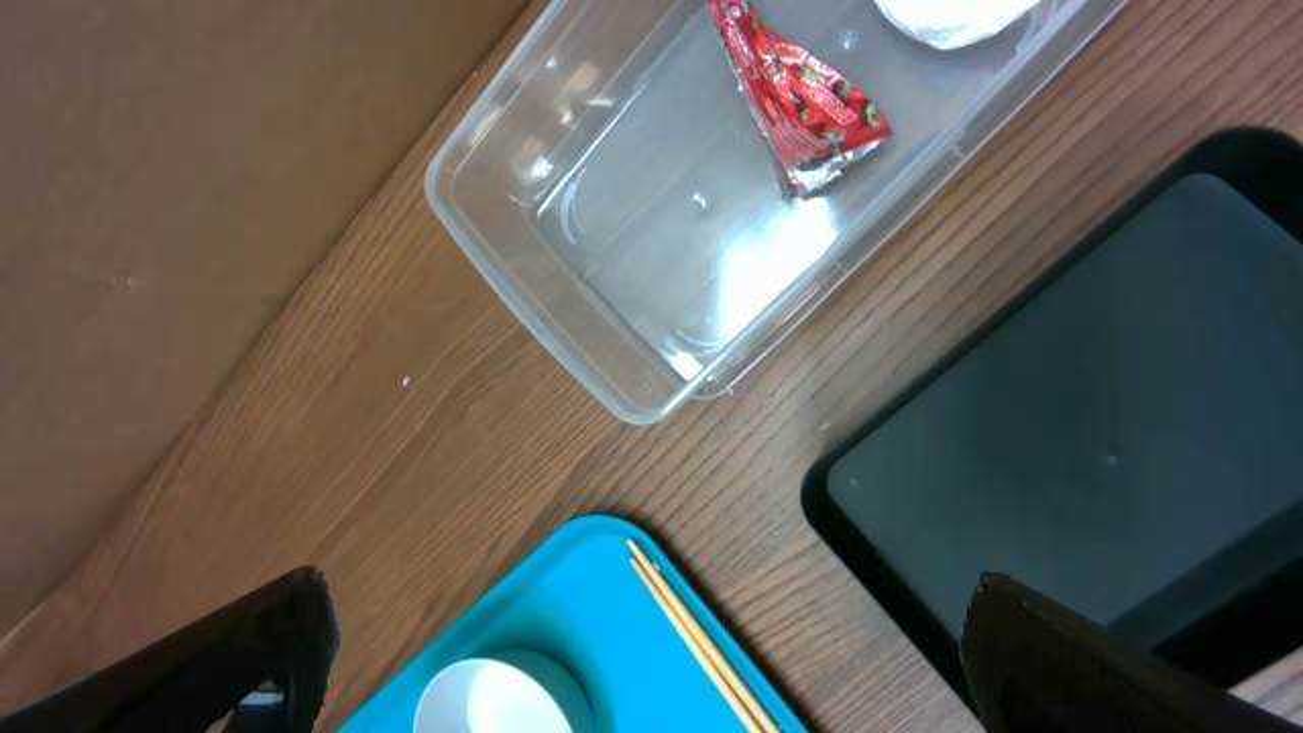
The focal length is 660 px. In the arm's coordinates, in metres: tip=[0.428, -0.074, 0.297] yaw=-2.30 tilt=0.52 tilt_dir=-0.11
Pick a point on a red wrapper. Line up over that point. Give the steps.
Red wrapper: pixel (821, 121)
Going straight down, the gripper lands at: (815, 415)
Gap right in the image ≈ 0.005 m
Gap up in the image ≈ 0.167 m
Image right, in the arm's axes = (cos(yaw), sin(yaw)) = (cos(-2.30), sin(-2.30)) = (-0.666, -0.746)
Image up, in the arm's axes = (-sin(yaw), cos(yaw)) = (0.746, -0.666)
Move = gap right × image right + gap up × image up = 0.005 × (-0.666, -0.746) + 0.167 × (0.746, -0.666) = (0.121, -0.115) m
Target = tip + move = (0.428, -0.074) + (0.121, -0.115) = (0.549, -0.189) m
Length of the move = √(0.121² + (-0.115)²) = 0.167 m
Already lined up (within 0.02 m)? 0.167 ≥ 0.02, so no
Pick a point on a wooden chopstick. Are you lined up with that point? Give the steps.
Wooden chopstick: pixel (721, 672)
Going straight down, the gripper lands at: (815, 415)
Gap right in the image ≈ -0.054 m
Gap up in the image ≈ -0.160 m
Image right, in the arm's axes = (cos(yaw), sin(yaw)) = (cos(-2.30), sin(-2.30)) = (-0.666, -0.746)
Image up, in the arm's axes = (-sin(yaw), cos(yaw)) = (0.746, -0.666)
Move = gap right × image right + gap up × image up = -0.054 × (-0.666, -0.746) + (-0.160) × (0.746, -0.666) = (-0.083, 0.147) m
Target = tip + move = (0.428, -0.074) + (-0.083, 0.147) = (0.345, 0.073) m
Length of the move = √((-0.083)² + 0.147²) = 0.169 m
Lined up (within 0.02 m)? 0.169 ≥ 0.02, so no
